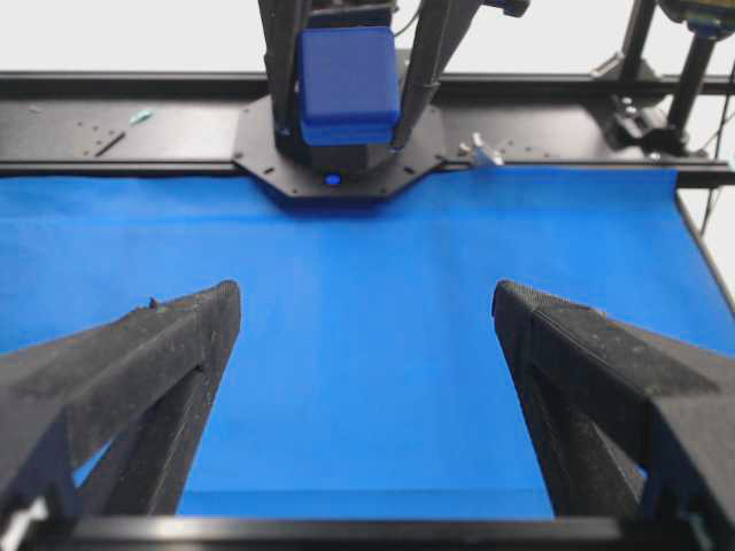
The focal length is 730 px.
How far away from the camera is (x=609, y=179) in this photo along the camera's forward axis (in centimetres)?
66.9

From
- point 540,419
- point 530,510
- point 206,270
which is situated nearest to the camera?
point 540,419

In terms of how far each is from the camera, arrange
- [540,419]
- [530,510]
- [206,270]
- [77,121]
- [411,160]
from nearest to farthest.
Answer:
1. [540,419]
2. [530,510]
3. [206,270]
4. [411,160]
5. [77,121]

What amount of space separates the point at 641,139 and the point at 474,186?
20.6cm

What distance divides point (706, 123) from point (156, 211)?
0.583 m

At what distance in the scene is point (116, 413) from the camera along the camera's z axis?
10.6cm

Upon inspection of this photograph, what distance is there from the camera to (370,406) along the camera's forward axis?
20.39 inches

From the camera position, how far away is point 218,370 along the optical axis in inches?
6.11

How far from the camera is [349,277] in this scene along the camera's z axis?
606mm

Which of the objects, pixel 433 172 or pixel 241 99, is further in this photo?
pixel 241 99

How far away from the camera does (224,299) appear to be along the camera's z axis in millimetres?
155

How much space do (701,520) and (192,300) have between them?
9.9cm

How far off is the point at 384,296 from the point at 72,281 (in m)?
0.256

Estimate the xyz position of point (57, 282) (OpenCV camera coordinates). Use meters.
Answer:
(-0.244, 0.010, 0.598)

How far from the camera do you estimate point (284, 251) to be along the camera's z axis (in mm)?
624

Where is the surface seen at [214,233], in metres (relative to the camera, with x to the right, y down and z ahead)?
(-0.123, -0.032, 0.639)

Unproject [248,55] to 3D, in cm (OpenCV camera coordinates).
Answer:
(-12.7, -25.6, 87.1)

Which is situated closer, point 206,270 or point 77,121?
point 206,270

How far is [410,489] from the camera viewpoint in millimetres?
472

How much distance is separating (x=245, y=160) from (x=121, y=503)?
1.872 feet

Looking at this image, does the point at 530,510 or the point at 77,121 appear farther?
the point at 77,121

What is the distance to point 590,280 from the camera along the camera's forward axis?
606 mm

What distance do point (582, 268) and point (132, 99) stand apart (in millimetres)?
505
